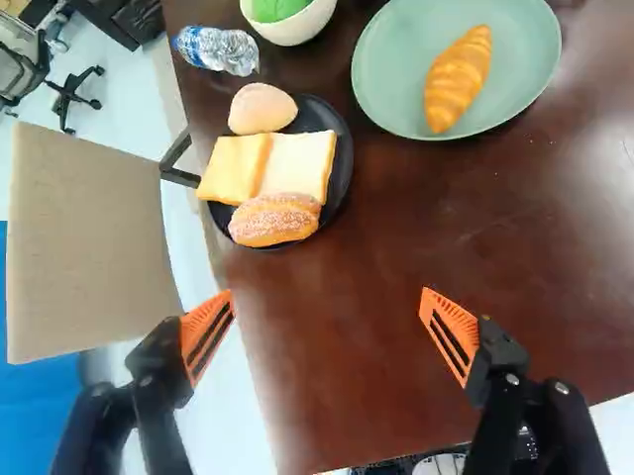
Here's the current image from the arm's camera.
Side to side, the width of the croissant is about 0.068 metres.
For the green plate at (396, 59) versus the tan chair, closer to the camera is the green plate.
The length of the sugared bun is about 0.126 metres.
